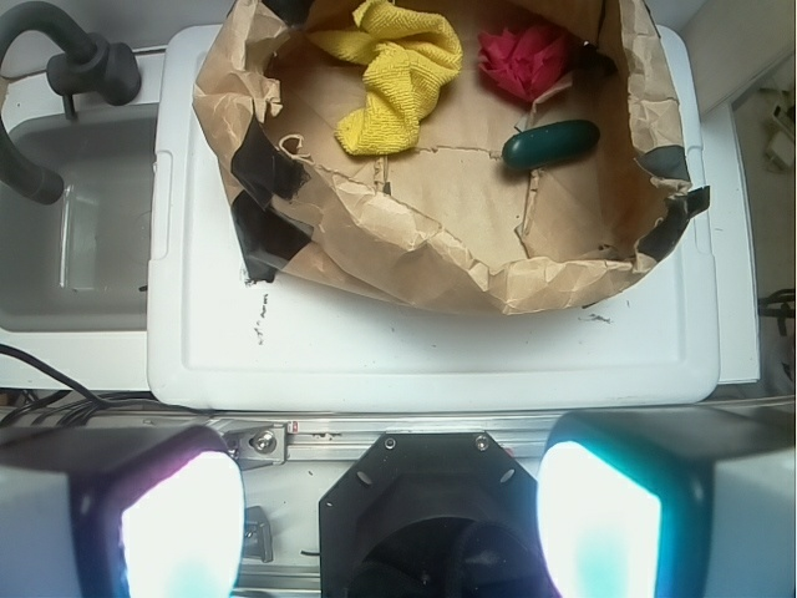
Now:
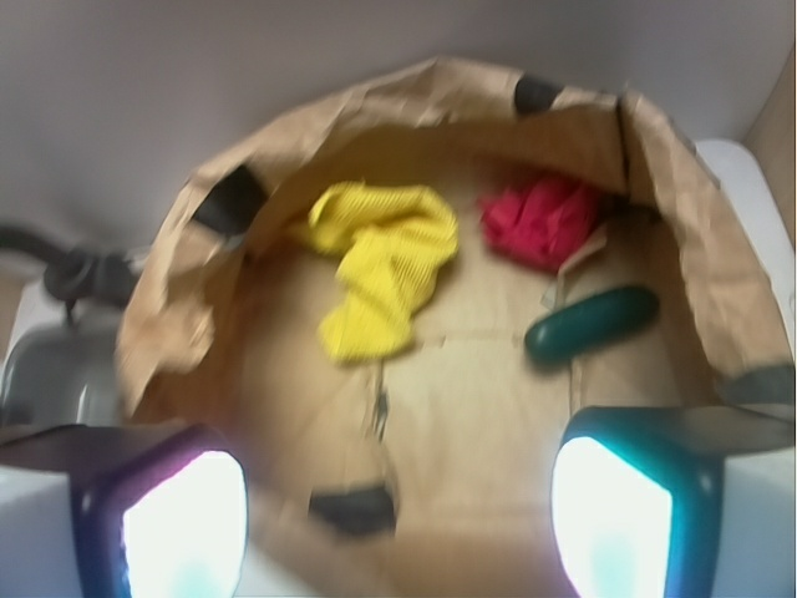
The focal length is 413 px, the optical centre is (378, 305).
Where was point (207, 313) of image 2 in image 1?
[274, 83]
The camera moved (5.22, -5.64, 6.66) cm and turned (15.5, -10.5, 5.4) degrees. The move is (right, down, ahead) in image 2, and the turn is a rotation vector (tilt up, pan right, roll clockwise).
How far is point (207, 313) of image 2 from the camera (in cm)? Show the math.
Same point in image 1: (274, 83)
Lens distortion: small
Corrected for the turn = (274, 83) rotated by (-15.5, 10.5, -5.4) degrees = (345, 222)
Shift in x = 345 - 207 = 138 px
Pixels from centre = 345 - 378 = -33 px
Depth = (focal length * move right - pixels from centre * move ahead) / shift = (413 * 5.22 - (-33) * 6.66) / 138 = (2155.86 - (-219.78)) / 138 = 2375.64 / 138 = 17.2 cm
